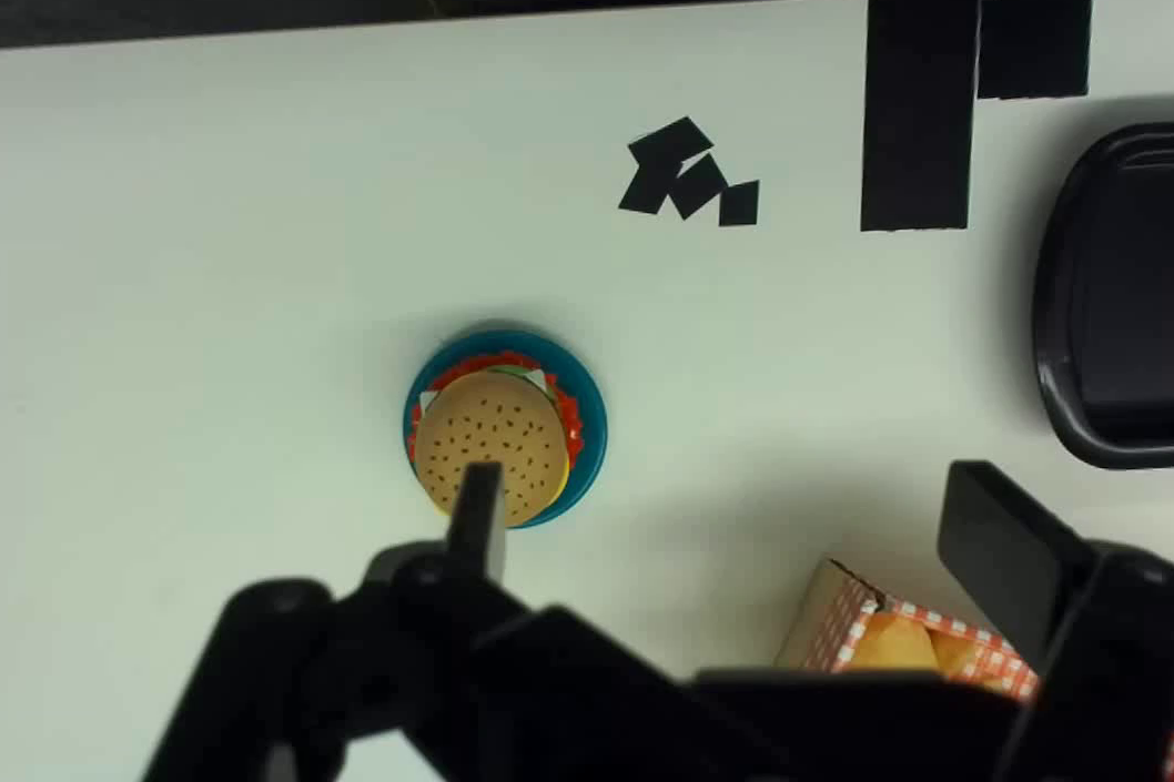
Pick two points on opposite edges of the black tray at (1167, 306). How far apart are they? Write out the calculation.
Real span ≈ 15.6 cm
Opposite edges: (1149, 123), (1149, 468)
Span in pixels = 468 - 123 = 345 px
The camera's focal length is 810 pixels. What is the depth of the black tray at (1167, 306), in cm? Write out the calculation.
Distance from the camera = focal length · real span / span in pixels = 810 · 15.6 / 345 = 36.6 cm
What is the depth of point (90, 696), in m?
0.45
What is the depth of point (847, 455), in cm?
41.4
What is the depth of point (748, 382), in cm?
40.8
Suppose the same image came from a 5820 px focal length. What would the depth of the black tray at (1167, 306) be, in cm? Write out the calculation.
Distance from the camera = focal length · real span / span in pixels = 5820 · 15.6 / 345 = 263.2 cm
